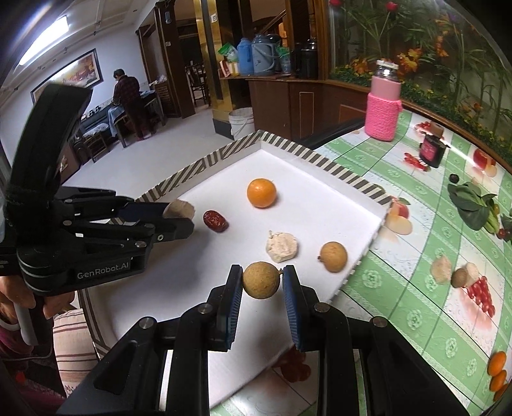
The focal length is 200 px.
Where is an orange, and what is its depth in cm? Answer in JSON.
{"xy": [262, 192], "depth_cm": 21.8}
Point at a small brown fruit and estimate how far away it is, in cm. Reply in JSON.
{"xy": [333, 256], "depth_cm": 16.6}
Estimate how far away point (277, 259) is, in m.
0.184
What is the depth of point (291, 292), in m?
0.093
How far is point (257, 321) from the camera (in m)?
0.153
